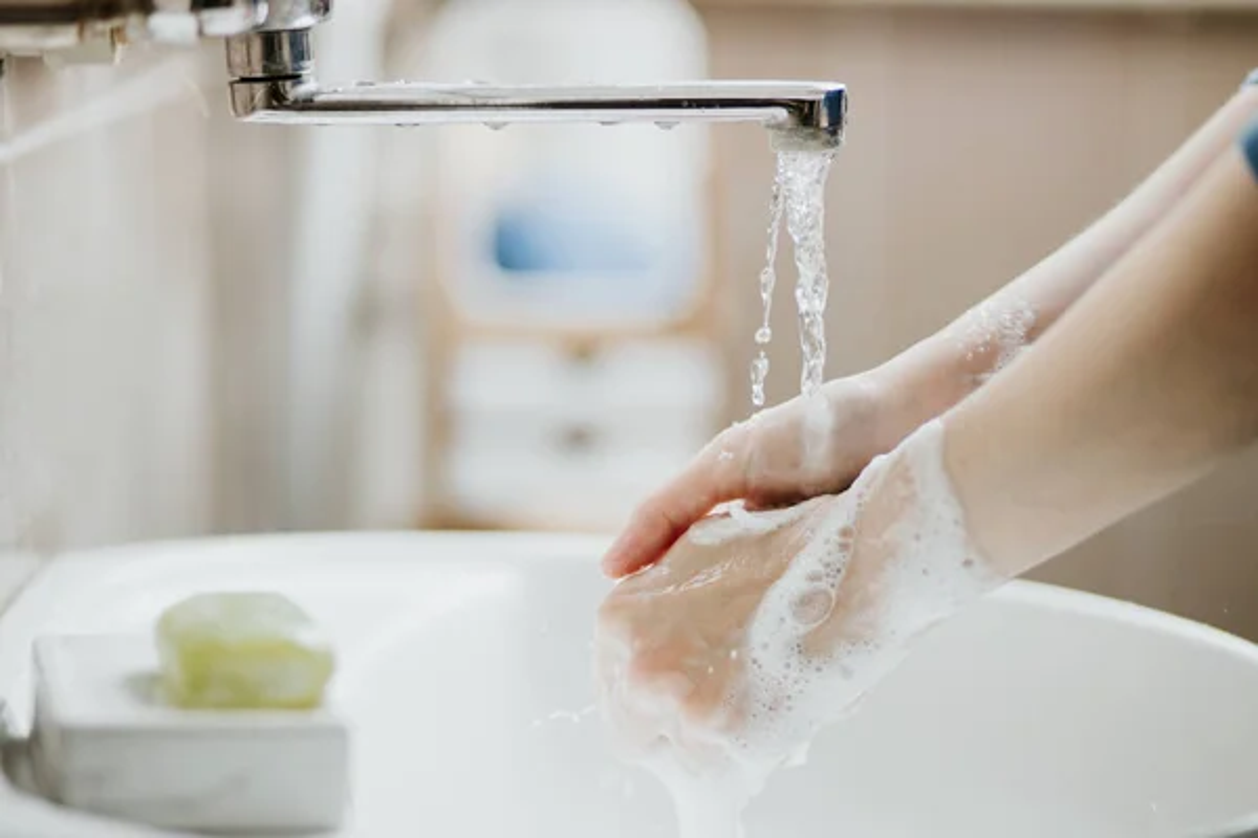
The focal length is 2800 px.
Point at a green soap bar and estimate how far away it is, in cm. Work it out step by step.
Location: (242, 654)
Endpoints: (158, 644), (334, 665)
Size in pixels = sqrt((334 - 158)^2 + (665 - 644)^2) = 177 px
Actual size: about 5.5 cm
Depth = focal length * actual size / size in pixels = 2800 * 5.5 / 177 = 87.0 cm
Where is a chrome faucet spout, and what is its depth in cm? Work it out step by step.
Location: (548, 103)
Endpoints: (233, 103), (846, 107)
Size in pixels = sqrt((846 - 233)^2 + (107 - 103)^2) = 613 px
Actual size: about 20.7 cm
Depth = focal length * actual size / size in pixels = 2800 * 20.7 / 613 = 94.6 cm
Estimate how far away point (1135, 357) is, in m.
0.869
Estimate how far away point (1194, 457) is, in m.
0.885
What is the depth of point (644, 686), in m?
0.985
